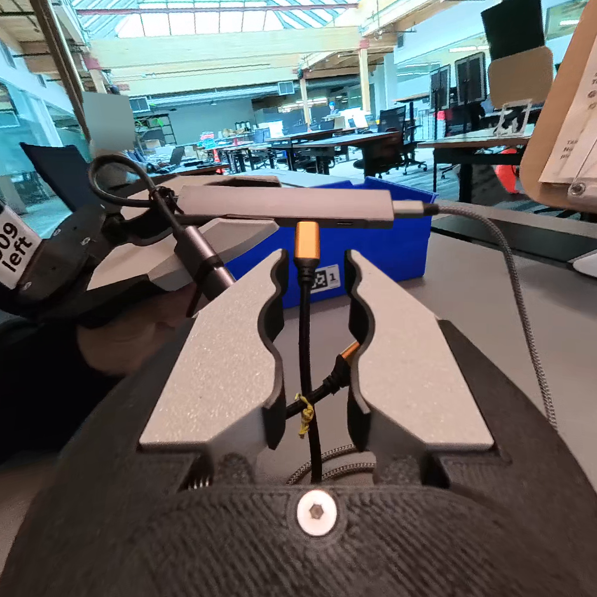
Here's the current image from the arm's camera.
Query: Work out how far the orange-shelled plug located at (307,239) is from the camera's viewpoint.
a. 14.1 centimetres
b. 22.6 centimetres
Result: a.
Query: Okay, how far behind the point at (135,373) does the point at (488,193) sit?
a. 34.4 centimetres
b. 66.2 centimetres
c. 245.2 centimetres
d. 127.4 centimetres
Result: c.
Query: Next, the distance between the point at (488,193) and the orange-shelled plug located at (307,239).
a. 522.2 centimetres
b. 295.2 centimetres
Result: b.
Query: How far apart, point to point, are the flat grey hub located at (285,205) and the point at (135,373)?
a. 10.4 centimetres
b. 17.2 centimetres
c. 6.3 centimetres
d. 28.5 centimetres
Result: a.
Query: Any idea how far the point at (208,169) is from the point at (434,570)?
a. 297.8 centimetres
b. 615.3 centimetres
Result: a.
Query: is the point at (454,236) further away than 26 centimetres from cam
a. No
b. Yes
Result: b.
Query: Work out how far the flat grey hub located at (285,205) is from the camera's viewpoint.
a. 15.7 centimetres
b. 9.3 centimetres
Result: a.
